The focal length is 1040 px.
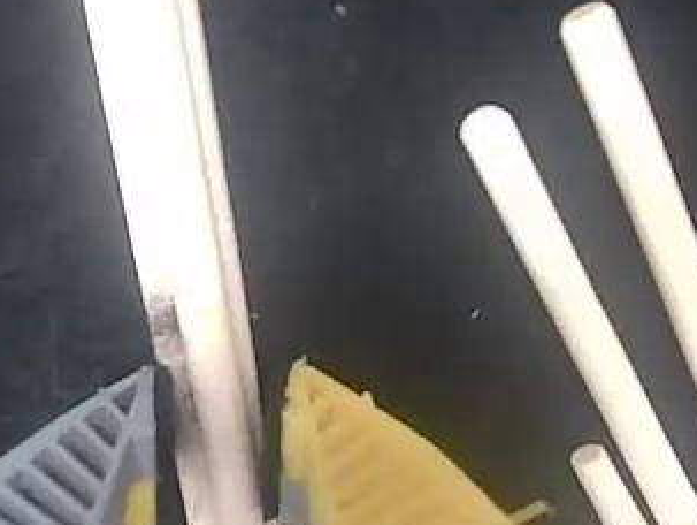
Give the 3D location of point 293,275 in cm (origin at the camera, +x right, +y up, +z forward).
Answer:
(-0.6, -0.1, 11.9)

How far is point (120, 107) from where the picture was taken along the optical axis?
11.1 centimetres

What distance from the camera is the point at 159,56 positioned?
109mm

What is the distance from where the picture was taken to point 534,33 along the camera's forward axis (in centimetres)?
11.3

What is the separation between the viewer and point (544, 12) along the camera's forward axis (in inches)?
4.43

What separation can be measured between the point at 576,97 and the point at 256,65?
0.115 feet

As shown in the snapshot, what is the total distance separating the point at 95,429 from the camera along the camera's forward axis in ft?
0.37

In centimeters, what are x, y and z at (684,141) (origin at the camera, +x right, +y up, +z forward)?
(3.7, 1.3, 11.9)

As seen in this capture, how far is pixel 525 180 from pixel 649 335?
0.083 ft

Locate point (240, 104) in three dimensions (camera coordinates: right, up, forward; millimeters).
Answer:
(-12, 17, 112)

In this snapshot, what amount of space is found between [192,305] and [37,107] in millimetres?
28

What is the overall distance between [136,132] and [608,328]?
59 mm

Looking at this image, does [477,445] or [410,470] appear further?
[477,445]

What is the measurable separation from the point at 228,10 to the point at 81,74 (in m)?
0.02

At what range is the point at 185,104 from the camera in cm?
11.1

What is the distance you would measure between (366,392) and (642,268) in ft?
0.12

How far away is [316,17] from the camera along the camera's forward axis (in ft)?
0.36

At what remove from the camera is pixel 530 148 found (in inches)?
4.62

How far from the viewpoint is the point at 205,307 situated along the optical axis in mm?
118
